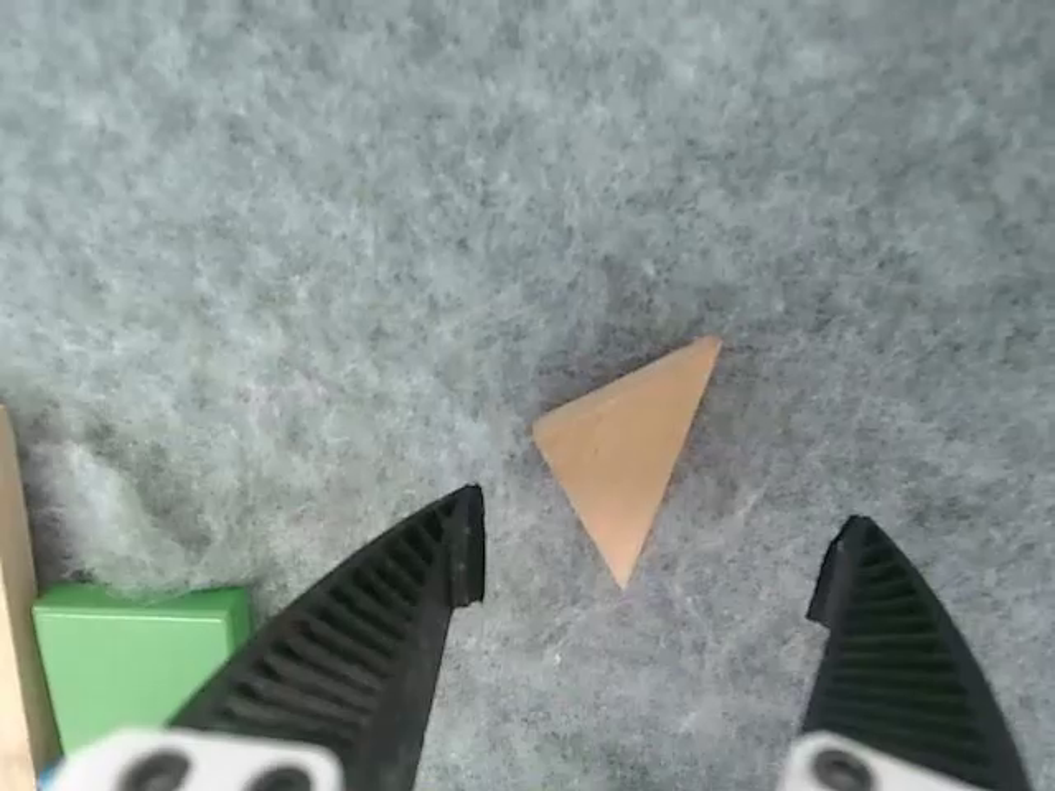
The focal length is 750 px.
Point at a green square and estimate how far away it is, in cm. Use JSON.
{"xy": [134, 651], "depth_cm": 13.4}
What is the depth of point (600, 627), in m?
0.145
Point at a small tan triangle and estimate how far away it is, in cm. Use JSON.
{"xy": [630, 435], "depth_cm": 12.4}
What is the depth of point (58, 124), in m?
0.115
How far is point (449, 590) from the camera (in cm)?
10.8
